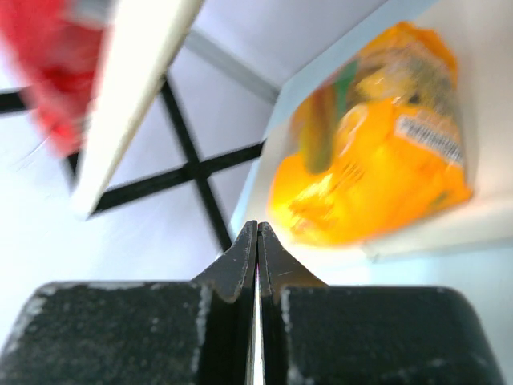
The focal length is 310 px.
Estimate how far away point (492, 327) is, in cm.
16.3
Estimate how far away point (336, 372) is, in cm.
2.8
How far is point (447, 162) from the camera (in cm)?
17.3
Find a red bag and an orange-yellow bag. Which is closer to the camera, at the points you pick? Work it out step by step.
Red bag: pixel (56, 50), depth ≈ 14.6 cm
Orange-yellow bag: pixel (377, 166), depth ≈ 17.3 cm
Depths: 14.6 < 17.3
Closer: red bag
